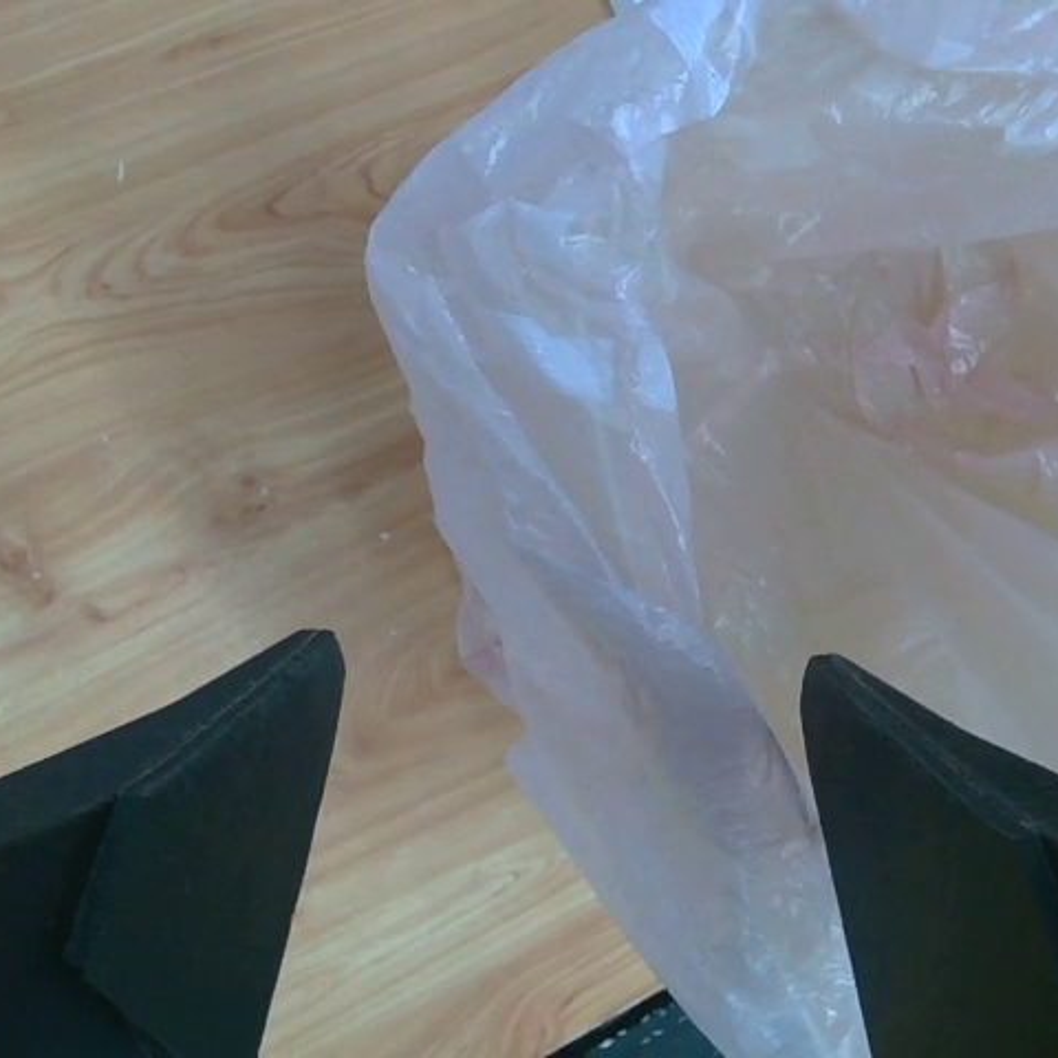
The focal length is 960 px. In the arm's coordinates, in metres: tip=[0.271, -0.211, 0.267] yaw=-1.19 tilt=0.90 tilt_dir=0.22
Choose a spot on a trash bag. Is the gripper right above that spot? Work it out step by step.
Trash bag: at (935, 325)
Where the gripper would land: (452, 583)
Error right in the picture ≈ 0.152 m
Error up in the picture ≈ 0.094 m
Picture right, in the arm's axes = (cos(yaw), sin(yaw)) = (cos(-1.19), sin(-1.19)) = (0.372, -0.928)
Picture up, in the arm's axes = (-sin(yaw), cos(yaw)) = (0.928, 0.372)
Move = error right × picture right + error up × picture up = 0.152 × (0.372, -0.928) + 0.094 × (0.928, 0.372) = (0.144, -0.106) m
Target = tip + move = (0.271, -0.211) + (0.144, -0.106) = (0.415, -0.317) m
Length of the move = √(0.144² + (-0.106)²) = 0.179 m
Lined up (within 0.02 m)? 0.179 ≥ 0.02, so no
